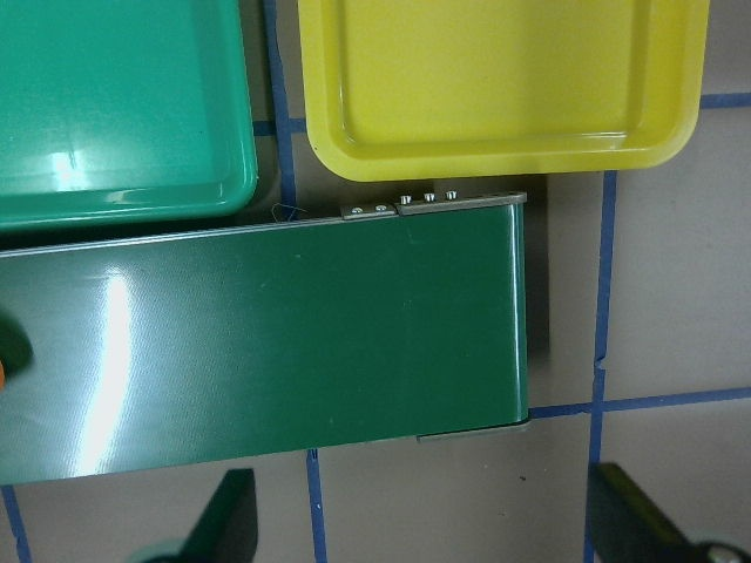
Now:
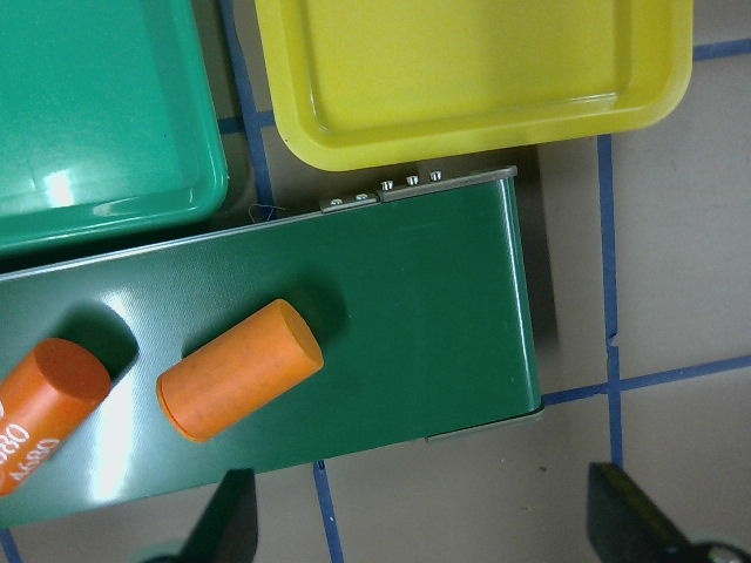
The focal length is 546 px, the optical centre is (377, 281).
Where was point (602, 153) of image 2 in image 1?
[607, 187]
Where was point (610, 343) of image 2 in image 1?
[598, 365]
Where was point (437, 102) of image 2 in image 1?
[457, 125]
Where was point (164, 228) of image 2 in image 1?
[192, 218]
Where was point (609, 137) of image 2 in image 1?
[615, 173]
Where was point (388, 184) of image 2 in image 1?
[407, 199]
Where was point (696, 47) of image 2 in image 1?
[704, 96]
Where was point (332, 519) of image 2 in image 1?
[319, 506]
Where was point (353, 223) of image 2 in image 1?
[371, 232]
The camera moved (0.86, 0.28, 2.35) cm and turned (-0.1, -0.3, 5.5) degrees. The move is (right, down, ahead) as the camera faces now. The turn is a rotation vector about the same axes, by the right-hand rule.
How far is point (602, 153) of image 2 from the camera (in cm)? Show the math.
In image 1: (607, 187)
Lens distortion: small
Without the rotation = (607, 187) rotated by (0.1, 0.3, -5.5) degrees = (600, 164)
Shift in y = 164 − 153 = 11 px
Pixels from centre = 164 − 281 = -117 px
Depth = (focal length × move down − pixels from centre × move ahead) ÷ shift = (546 × 0.28 − (-117) × 2.35) ÷ 11 = (152.88 − (-274.95)) ÷ 11 = 427.83 ÷ 11 = 38.9 cm
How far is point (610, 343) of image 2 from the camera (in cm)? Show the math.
In image 1: (598, 365)
Lens distortion: small
Without the rotation = (598, 365) rotated by (0.1, 0.3, -5.5) degrees = (608, 342)
Shift in x = 608 − 610 = -2 px, too small to triangulate
Estimated depth ≈ 41.8 cm
